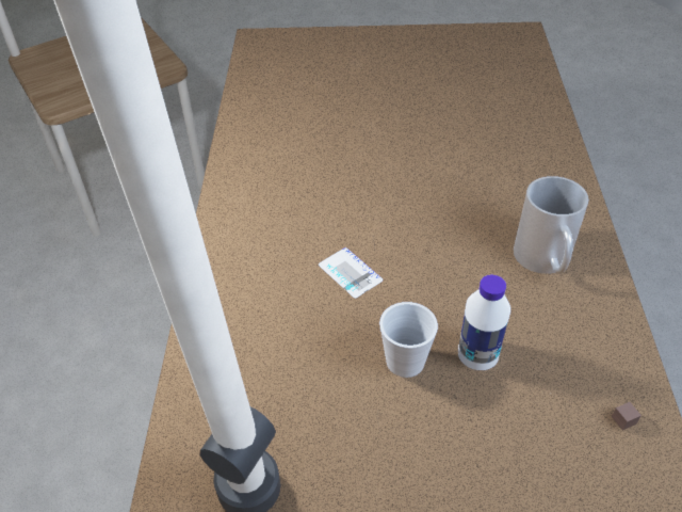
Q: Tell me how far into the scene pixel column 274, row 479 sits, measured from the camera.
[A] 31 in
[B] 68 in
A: [A] 31 in
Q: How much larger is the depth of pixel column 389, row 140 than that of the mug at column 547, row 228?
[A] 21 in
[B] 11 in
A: [B] 11 in
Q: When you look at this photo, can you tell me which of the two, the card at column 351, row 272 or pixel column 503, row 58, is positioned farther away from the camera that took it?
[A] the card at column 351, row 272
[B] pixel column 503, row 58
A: [B] pixel column 503, row 58
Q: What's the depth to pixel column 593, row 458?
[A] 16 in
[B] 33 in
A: [B] 33 in
